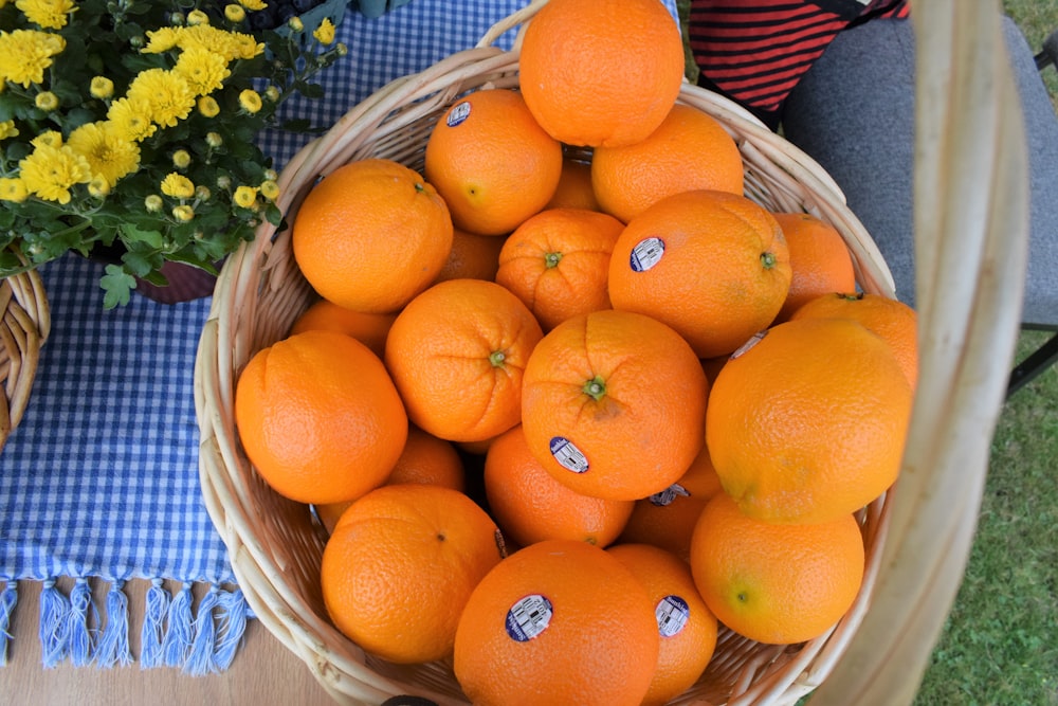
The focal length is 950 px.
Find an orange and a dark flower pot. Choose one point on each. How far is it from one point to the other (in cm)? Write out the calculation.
Orange: pixel (809, 420), depth ≈ 42.2 cm
Dark flower pot: pixel (171, 271), depth ≈ 58.0 cm
Gap across the image ≈ 35.2 cm
Depth gap = 58.0 - 42.2 = 15.8 cm
Straight-line distance = sqrt(gap across the image^2 + depth gap^2) = sqrt(35.2^2 + 15.8^2) = 38.6 cm
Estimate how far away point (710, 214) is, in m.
0.49
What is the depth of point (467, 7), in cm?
78.8
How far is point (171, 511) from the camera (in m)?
0.56
